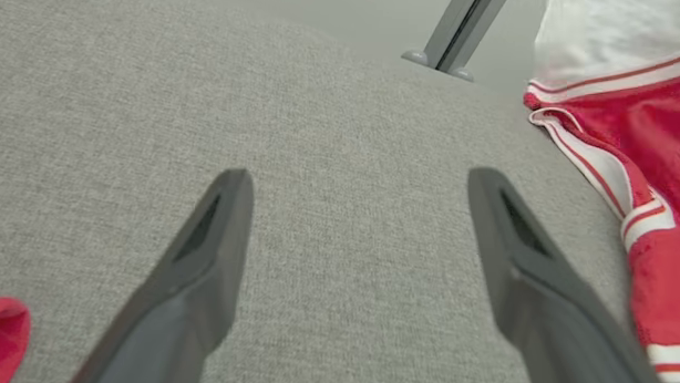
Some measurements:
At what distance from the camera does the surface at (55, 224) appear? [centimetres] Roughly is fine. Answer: approx. 18 cm
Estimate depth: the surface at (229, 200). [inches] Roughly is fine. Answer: approx. 4 in
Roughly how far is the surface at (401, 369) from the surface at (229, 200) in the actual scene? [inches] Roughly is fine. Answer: approx. 5 in
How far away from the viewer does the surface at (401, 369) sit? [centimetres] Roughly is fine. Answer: approx. 19 cm
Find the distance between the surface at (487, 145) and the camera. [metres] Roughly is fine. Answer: approx. 0.33 m
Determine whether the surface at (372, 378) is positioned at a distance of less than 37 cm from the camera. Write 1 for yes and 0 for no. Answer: 1
